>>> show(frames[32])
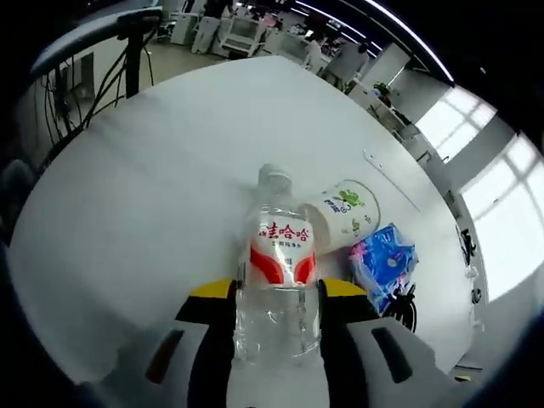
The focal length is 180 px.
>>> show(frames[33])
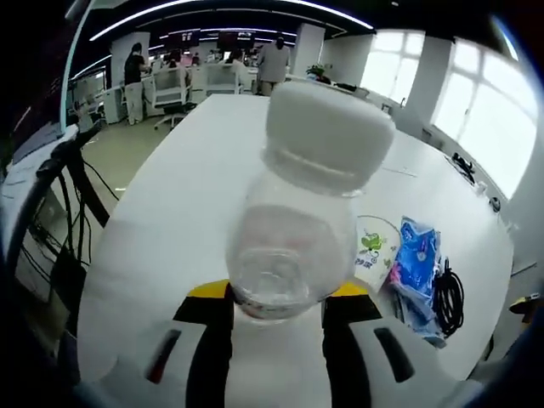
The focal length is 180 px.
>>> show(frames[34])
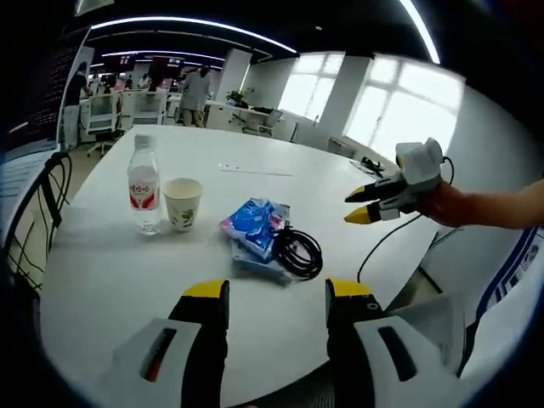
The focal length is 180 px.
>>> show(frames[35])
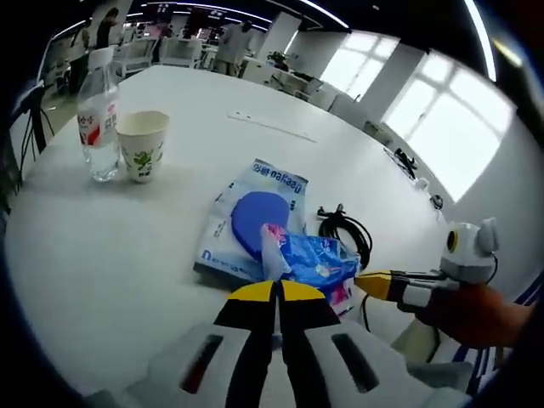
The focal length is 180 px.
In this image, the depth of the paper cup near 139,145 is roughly 15 cm.
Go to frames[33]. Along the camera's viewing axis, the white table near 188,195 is 25 cm out.
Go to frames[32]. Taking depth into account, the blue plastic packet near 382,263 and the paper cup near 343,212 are 11 cm apart.
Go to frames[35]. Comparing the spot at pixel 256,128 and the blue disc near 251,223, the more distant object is the spot at pixel 256,128.
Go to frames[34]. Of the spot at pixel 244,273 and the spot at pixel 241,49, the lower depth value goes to the spot at pixel 244,273.
